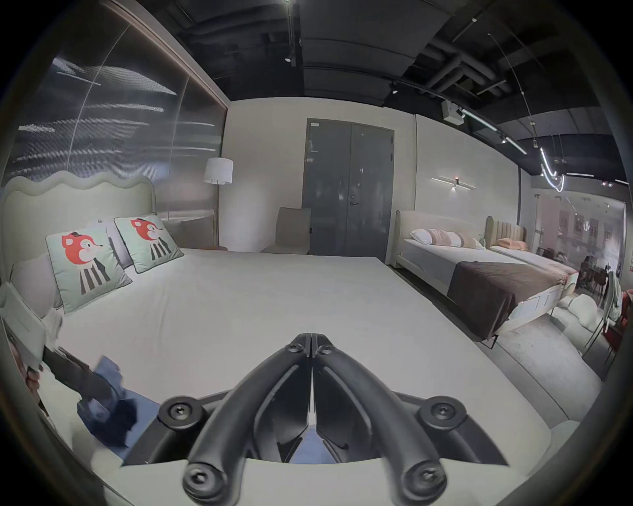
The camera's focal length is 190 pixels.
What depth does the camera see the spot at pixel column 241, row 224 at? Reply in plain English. About 9.1 ft.
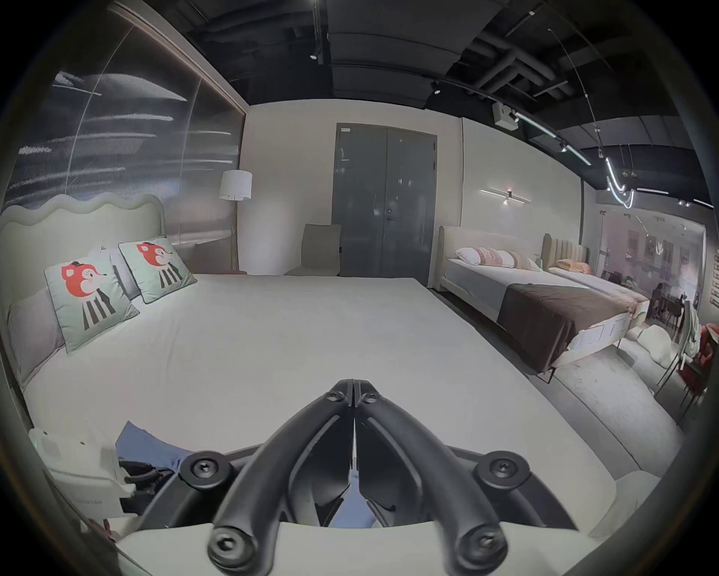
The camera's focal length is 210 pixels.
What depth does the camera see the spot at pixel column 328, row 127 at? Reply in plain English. About 7.8 ft.
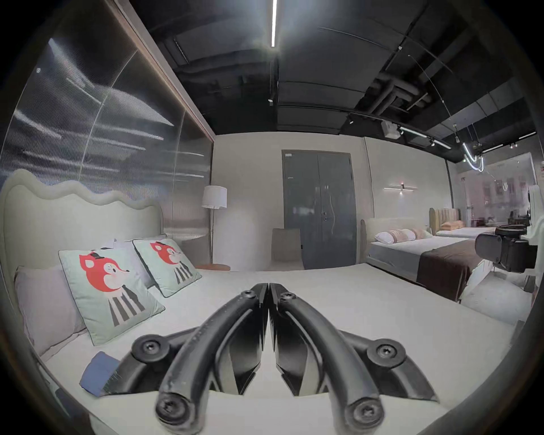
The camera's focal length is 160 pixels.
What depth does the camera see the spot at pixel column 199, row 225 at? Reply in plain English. About 8.0 ft.
